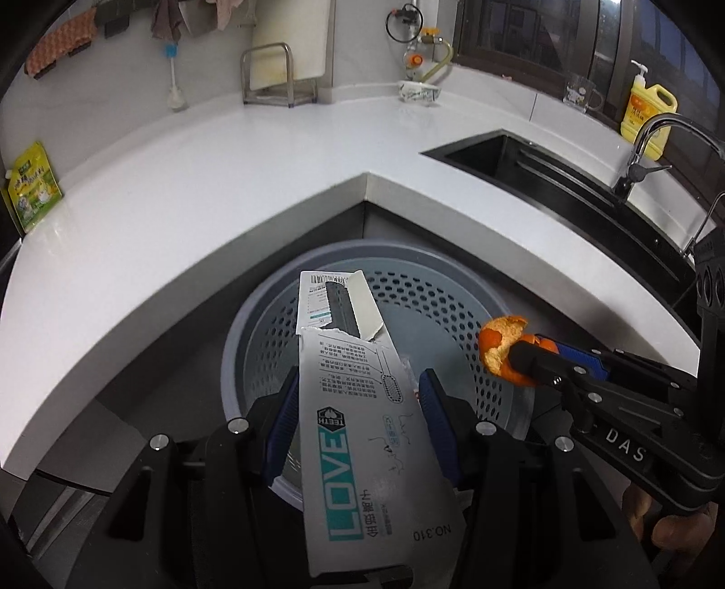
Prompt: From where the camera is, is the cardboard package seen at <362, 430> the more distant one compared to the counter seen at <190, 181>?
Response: no

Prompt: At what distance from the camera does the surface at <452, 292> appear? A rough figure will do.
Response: approximately 292 millimeters

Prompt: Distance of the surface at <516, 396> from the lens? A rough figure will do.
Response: approximately 209 millimeters

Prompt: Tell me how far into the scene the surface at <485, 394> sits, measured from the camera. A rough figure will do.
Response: approximately 265 millimeters

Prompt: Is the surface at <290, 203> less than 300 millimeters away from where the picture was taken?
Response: yes

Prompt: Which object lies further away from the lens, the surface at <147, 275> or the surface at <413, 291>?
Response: the surface at <413, 291>

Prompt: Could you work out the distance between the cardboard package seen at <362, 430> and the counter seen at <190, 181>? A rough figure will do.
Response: approximately 317 millimeters

